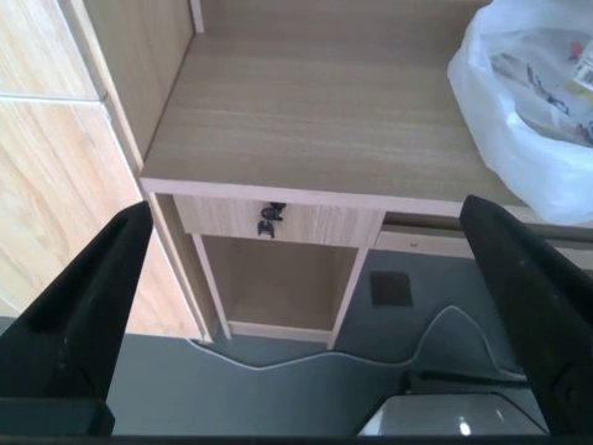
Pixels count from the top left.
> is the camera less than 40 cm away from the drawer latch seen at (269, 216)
No.
